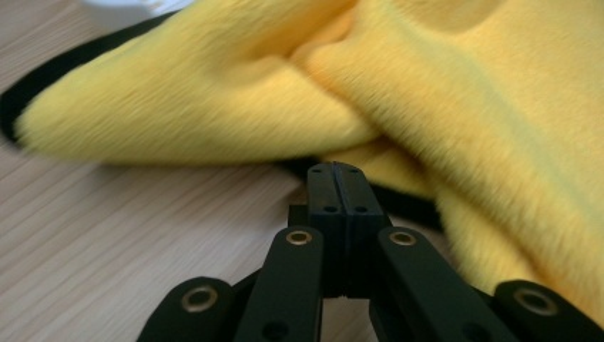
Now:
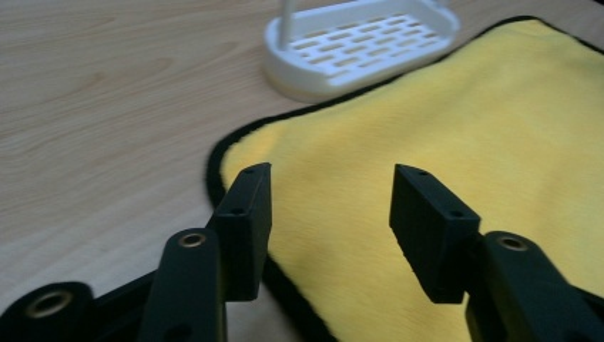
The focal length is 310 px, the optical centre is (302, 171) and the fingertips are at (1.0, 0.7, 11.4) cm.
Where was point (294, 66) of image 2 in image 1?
[111, 6]
